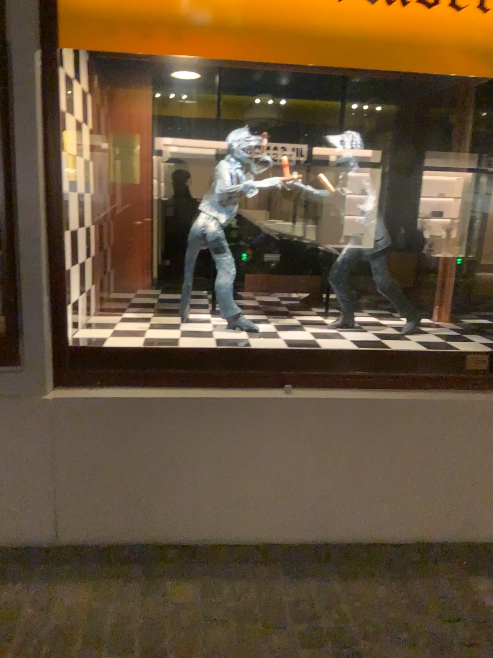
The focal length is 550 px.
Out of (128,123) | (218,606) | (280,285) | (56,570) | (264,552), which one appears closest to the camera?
(218,606)

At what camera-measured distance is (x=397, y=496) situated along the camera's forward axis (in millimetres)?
2326

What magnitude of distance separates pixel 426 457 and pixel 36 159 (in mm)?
1915

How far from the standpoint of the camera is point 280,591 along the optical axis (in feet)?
6.59

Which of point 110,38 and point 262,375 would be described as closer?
point 110,38

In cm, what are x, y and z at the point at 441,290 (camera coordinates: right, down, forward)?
(107, -17, 298)

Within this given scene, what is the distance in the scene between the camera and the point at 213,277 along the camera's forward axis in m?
2.55

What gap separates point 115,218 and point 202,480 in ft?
5.03

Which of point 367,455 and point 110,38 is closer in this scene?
point 110,38

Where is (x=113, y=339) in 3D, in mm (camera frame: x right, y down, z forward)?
(-545, 72, 2246)

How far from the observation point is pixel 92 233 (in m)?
2.94

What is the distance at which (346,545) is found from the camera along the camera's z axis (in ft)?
7.59

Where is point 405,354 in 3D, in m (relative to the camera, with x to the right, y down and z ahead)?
(0.68, 0.14, 2.33)

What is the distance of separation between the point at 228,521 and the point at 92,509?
1.82 feet

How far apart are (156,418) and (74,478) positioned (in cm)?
40

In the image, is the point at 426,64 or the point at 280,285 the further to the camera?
the point at 280,285

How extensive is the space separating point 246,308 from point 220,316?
775 mm

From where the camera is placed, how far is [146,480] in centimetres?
219

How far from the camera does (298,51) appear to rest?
6.56ft

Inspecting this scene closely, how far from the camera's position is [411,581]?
6.93 feet

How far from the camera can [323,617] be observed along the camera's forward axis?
189 cm

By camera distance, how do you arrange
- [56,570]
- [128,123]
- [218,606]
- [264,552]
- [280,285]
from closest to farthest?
[218,606], [56,570], [264,552], [128,123], [280,285]

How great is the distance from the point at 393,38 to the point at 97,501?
2.10 metres
